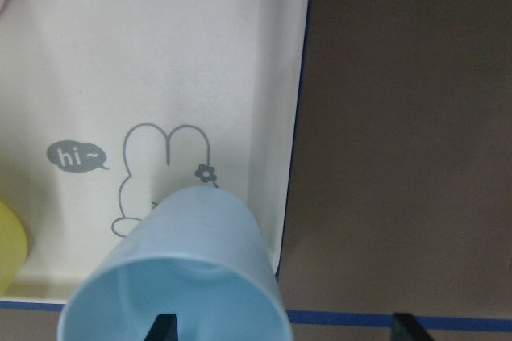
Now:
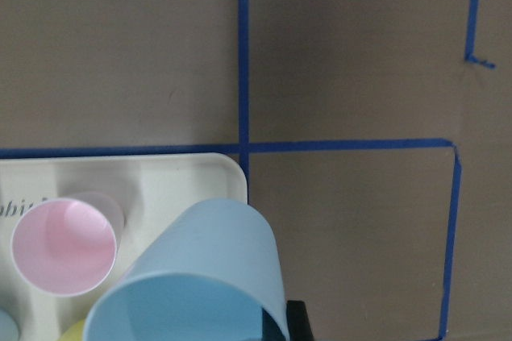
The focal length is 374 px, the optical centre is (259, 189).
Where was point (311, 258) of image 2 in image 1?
[435, 134]
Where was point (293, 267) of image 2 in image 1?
[392, 148]
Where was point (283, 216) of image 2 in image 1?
[394, 20]
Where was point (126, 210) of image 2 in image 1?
out of view
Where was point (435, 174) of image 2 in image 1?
out of view
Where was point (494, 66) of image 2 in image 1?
out of view
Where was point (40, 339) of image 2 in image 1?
out of view
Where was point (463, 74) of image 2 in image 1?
out of view
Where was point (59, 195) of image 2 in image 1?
out of view
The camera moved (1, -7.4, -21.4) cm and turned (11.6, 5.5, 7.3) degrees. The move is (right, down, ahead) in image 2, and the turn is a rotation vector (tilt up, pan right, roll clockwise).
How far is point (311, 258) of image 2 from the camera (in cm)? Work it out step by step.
Match in image 1: (435, 134)
Lens distortion: small
Without the rotation = (435, 134) rotated by (-11.6, -5.5, -7.3) degrees = (388, 192)
Shift in x = 388 - 311 = 77 px
Pixels from centre = 388 - 259 = 129 px
Depth = (focal length × move right - pixels from centre × move ahead) / shift = (374 × 1 - 129 × (-21.4)) / 77 = (374 - (-2760.6)) / 77 = 3134.6 / 77 = 40.7 cm
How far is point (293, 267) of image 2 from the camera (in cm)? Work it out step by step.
Match in image 1: (392, 148)
Lens distortion: small
Without the rotation = (392, 148) rotated by (-11.6, -5.5, -7.3) degrees = (351, 210)
Shift in x = 351 - 293 = 58 px
Pixels from centre = 351 - 259 = 92 px
Depth = (focal length × move right - pixels from centre × move ahead) / shift = (374 × 1 - 92 × (-21.4)) / 58 = (374 - (-1968.8)) / 58 = 2342.8 / 58 = 40.4 cm
